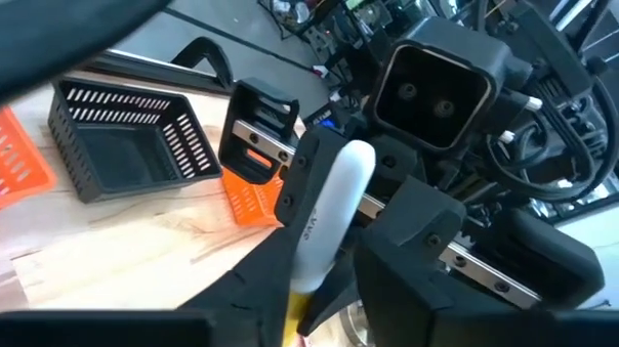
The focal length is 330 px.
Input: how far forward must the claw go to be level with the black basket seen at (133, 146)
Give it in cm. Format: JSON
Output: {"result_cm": 27}
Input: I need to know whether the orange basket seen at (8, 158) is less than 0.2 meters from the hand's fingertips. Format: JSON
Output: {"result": false}
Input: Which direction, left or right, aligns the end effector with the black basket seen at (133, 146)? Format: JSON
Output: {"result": "left"}
